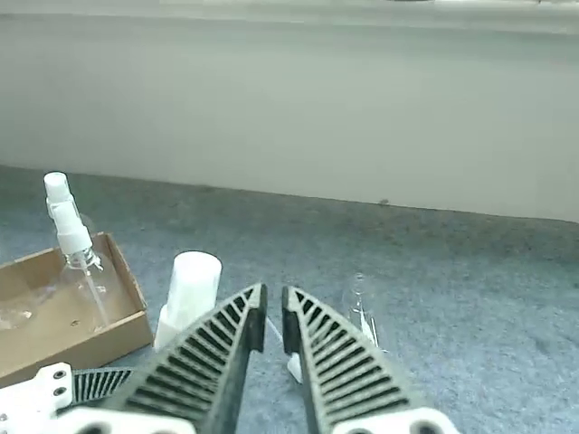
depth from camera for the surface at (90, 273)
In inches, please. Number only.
13.6
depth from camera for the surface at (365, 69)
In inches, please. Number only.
18.9
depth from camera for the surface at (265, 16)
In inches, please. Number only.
17.5
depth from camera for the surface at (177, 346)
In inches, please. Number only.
3.6
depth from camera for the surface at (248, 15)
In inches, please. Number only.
17.6
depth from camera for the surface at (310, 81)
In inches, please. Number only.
19.8
